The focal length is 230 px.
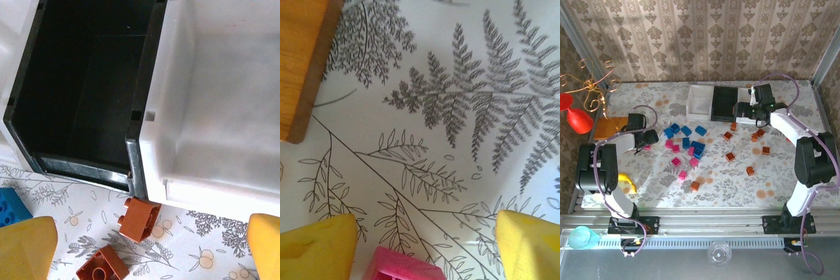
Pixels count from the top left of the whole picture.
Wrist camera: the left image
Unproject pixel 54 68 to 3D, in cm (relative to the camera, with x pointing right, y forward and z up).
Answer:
(-8.1, 21.7, 6.8)

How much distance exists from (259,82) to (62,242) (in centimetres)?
24.8

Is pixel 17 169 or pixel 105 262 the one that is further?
pixel 17 169

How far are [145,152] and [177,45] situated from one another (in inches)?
3.07

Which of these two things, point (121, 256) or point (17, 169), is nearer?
point (121, 256)

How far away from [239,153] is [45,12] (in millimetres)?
210

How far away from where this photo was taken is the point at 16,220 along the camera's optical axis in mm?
239

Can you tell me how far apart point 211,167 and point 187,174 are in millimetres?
23

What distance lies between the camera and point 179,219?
203mm

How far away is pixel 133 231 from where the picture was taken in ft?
0.60

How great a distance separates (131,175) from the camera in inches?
6.98

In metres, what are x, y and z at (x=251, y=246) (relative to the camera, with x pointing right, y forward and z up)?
(0.045, 0.090, -0.043)

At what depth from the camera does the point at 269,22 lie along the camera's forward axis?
0.623 feet

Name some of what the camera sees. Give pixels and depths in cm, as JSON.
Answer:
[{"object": "white plastic tray", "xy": [235, 105], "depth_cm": 20.4}, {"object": "black plastic tray", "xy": [86, 99], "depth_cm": 25.6}]

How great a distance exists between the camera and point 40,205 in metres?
0.26

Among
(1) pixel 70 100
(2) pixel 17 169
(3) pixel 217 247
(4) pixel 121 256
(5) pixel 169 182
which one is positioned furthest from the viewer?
(2) pixel 17 169

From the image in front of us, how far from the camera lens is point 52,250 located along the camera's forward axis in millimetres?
92
